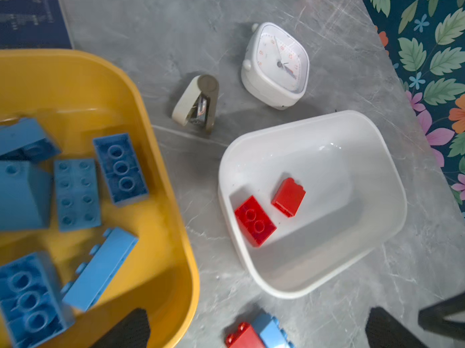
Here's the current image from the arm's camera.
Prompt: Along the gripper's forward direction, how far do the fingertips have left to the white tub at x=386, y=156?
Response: Approx. 0.237 metres

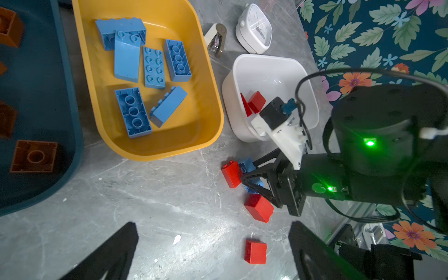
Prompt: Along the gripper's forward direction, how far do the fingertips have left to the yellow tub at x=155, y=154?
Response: Approx. 0.095 metres

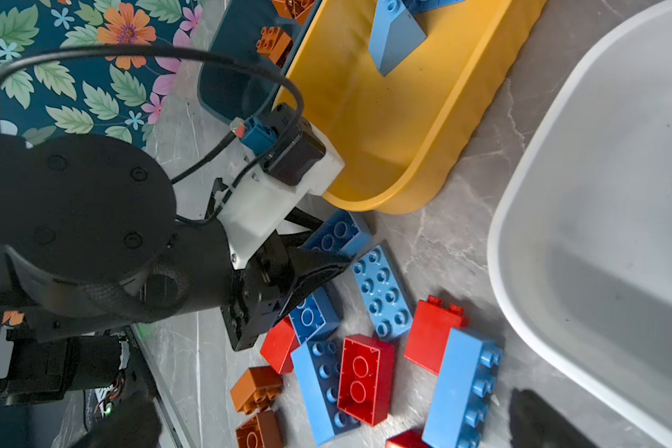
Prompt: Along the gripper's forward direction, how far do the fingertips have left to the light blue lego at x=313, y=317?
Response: Approx. 0.163 metres

